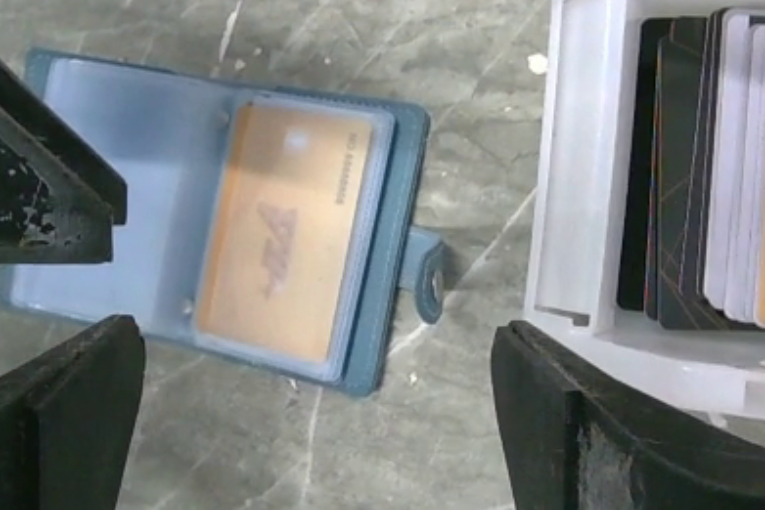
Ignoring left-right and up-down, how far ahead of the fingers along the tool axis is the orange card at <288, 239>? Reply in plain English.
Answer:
I'd say 9.2 centimeters.
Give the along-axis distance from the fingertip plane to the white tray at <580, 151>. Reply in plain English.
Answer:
Roughly 7.3 centimeters ahead of the tips.
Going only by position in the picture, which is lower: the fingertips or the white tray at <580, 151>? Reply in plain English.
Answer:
The fingertips are lower in the picture.
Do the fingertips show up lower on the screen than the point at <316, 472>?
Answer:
No.
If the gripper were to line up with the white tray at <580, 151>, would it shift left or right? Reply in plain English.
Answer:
My answer: right.
